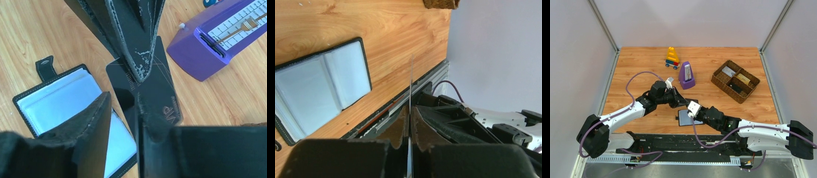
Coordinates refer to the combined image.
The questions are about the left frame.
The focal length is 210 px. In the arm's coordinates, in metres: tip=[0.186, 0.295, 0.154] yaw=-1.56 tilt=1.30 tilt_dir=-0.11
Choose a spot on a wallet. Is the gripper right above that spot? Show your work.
Wallet: at (59, 98)
Spot straight below the gripper: (122, 97)
Gap right in the picture ≈ -0.035 m
Gap up in the picture ≈ 0.030 m
Picture right, in the arm's axes = (cos(yaw), sin(yaw)) = (cos(-1.56), sin(-1.56)) = (0.011, -1.000)
Picture up, in the arm's axes = (-sin(yaw), cos(yaw)) = (1.000, 0.011)
Move = gap right · picture right + gap up · picture up = -0.035 · (0.011, -1.000) + 0.030 · (1.000, 0.011) = (0.030, 0.035) m
Target = tip + move = (0.186, 0.295) + (0.030, 0.035) = (0.216, 0.330) m
Length of the move = √(0.030² + 0.035²) = 0.046 m
Lined up (within 0.02 m)? 0.046 ≥ 0.02, so no
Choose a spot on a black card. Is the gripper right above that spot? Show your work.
Black card: at (161, 91)
Spot straight below the gripper: (122, 97)
Gap right in the picture ≈ 0.032 m
Gap up in the picture ≈ 0.009 m
Picture right, in the arm's axes = (cos(yaw), sin(yaw)) = (cos(-1.56), sin(-1.56)) = (0.011, -1.000)
Picture up, in the arm's axes = (-sin(yaw), cos(yaw)) = (1.000, 0.011)
Move = gap right · picture right + gap up · picture up = 0.032 · (0.011, -1.000) + 0.009 · (1.000, 0.011) = (0.009, -0.032) m
Target = tip + move = (0.186, 0.295) + (0.009, -0.032) = (0.195, 0.263) m
Length of the move = √(0.009² + (-0.032)²) = 0.033 m
Lined up (within 0.02 m)? 0.033 ≥ 0.02, so no
